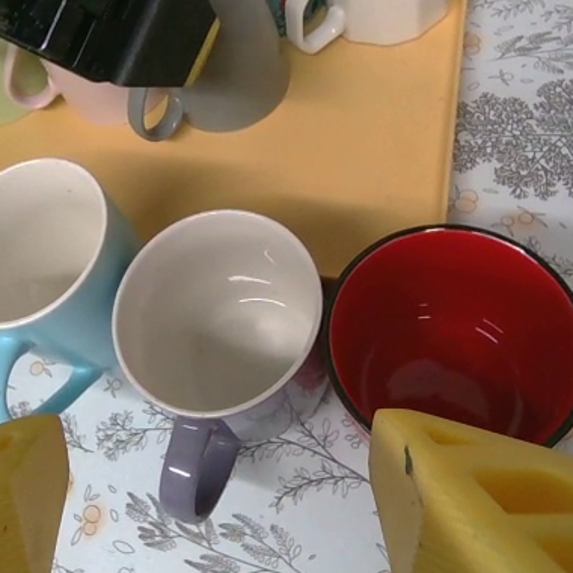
Does the gripper have to shift right to be in line with the light blue mug at (18, 249), which stays put? -> no
Which horizontal direction in the frame leads the yellow tray at (388, 140) to the purple mug at (216, 306)? -> left
Which way should the gripper move sideways to line up with the grey mug at (239, 50), left or right? -> right
Which one, the pink mug at (80, 95) or the red-lined black bowl at (459, 324), is farther from the gripper's fingertips? -> pink mug
